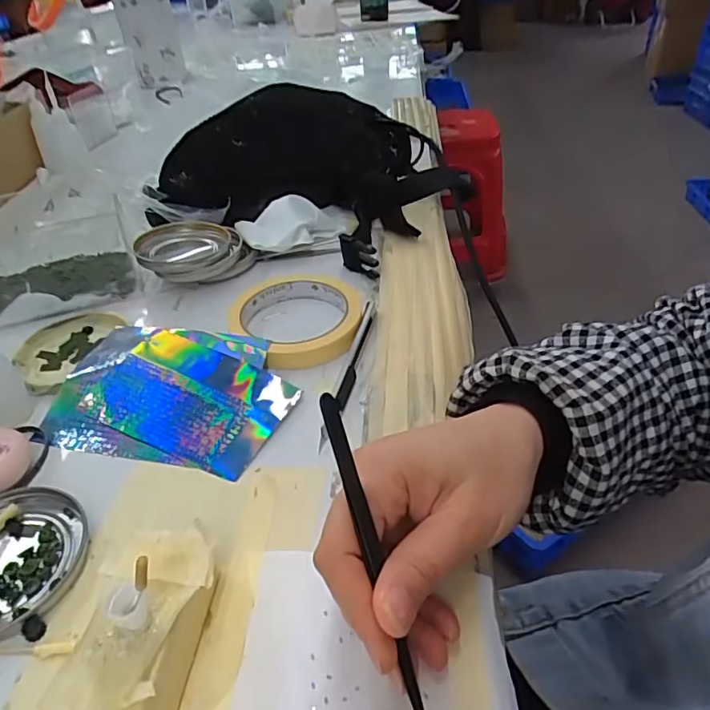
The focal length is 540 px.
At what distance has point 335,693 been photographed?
0.215 meters

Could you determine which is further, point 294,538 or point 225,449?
point 225,449

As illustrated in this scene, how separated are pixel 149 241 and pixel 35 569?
297mm

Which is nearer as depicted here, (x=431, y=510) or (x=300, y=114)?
(x=431, y=510)

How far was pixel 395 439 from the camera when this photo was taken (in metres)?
0.229

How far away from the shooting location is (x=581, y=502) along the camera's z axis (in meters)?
0.260

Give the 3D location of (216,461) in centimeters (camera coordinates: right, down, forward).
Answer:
(-7.9, 6.1, 30.9)

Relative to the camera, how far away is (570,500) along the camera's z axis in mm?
263

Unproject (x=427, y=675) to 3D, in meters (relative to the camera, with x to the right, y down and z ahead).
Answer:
(0.029, 0.127, 0.214)

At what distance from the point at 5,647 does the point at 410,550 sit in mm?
183

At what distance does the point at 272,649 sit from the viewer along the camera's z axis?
22.9 centimetres

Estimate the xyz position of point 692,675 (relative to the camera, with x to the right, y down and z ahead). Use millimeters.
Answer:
(160, 152, 256)

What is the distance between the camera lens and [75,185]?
70.0 centimetres

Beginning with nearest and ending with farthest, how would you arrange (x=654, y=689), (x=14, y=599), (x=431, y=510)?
(x=431, y=510)
(x=14, y=599)
(x=654, y=689)

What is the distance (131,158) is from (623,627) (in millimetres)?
1142

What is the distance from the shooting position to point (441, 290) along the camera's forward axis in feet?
1.411

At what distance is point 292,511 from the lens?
11.10 inches

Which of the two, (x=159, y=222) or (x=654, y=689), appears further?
(x=159, y=222)

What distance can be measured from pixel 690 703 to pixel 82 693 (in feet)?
0.877

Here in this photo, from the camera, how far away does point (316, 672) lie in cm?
22.1

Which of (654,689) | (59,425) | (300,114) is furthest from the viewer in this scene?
(300,114)

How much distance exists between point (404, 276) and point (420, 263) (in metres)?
0.027

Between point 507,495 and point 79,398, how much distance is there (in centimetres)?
27.3
